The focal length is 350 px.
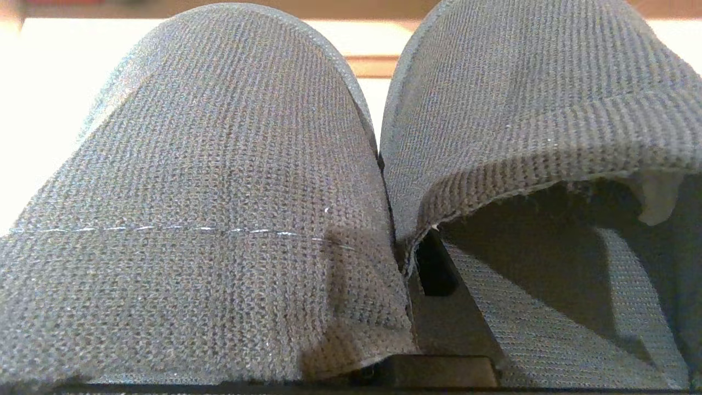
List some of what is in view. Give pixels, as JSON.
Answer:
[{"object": "slippers", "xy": [351, 180]}]

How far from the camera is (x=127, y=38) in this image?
62.0cm
